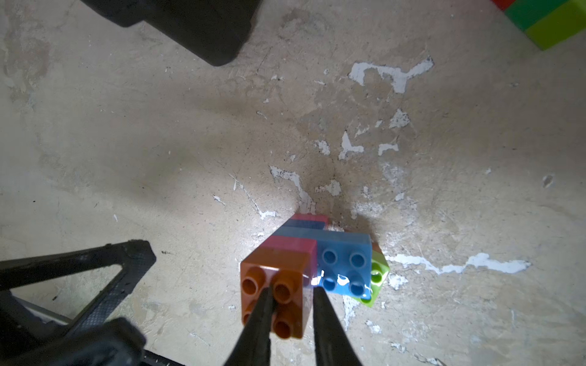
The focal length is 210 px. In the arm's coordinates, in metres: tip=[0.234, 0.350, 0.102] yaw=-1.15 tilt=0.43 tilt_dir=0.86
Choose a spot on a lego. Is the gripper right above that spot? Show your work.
Lego: at (345, 249)
Spot straight below the gripper: (292, 299)
Error right in the image: about 0.025 m
Error up in the image: about 0.012 m
Image right, in the arm's axes = (cos(yaw), sin(yaw)) = (cos(-1.15), sin(-1.15)) = (0.408, -0.913)
Image up, in the arm's axes = (-sin(yaw), cos(yaw)) = (0.913, 0.408)
Move = error right * image right + error up * image up = 0.025 * (0.408, -0.913) + 0.012 * (0.913, 0.408) = (0.021, -0.018) m
Target = tip + move = (0.234, 0.350) + (0.021, -0.018) = (0.255, 0.332) m
Length of the move = sqrt(0.021^2 + (-0.018)^2) = 0.028 m
Lined up (within 0.02 m)? 0.028 >= 0.02, so no
